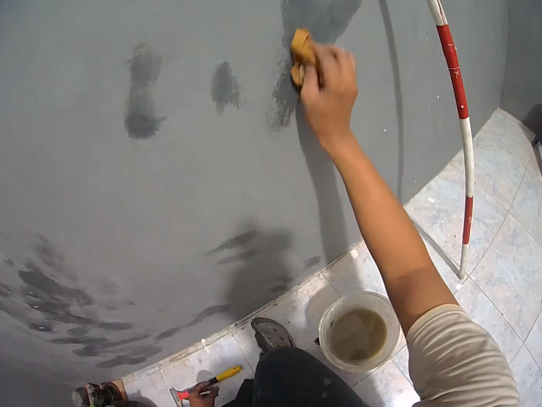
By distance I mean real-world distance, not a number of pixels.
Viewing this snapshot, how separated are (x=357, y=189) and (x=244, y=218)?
0.232 meters

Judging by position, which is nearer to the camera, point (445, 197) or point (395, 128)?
point (395, 128)

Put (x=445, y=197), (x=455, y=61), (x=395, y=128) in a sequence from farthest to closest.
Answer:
(x=445, y=197)
(x=395, y=128)
(x=455, y=61)

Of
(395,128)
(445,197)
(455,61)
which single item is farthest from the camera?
(445,197)

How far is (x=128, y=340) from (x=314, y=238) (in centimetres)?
67.5

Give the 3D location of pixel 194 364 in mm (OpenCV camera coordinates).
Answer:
(-294, 613, 708)

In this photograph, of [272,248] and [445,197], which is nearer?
[272,248]

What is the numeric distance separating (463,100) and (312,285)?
2.309ft

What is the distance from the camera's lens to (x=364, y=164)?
1.056 feet

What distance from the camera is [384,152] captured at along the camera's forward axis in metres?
0.553

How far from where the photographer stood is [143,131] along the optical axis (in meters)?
0.275

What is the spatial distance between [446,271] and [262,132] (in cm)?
74.8

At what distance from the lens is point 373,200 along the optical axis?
32.2 centimetres

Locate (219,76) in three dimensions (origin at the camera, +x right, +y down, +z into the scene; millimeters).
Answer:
(-69, -172, 281)

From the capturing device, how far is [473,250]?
60.4 centimetres

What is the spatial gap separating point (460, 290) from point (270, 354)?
638 millimetres

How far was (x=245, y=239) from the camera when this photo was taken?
1.670ft

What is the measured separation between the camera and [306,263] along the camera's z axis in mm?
719

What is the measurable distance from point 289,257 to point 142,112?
20.34 inches

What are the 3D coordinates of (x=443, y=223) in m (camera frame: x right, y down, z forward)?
(0.656, 0.074, 0.716)

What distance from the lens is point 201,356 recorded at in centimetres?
72.3

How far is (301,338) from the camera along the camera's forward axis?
672 mm

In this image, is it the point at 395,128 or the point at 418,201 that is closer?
the point at 395,128
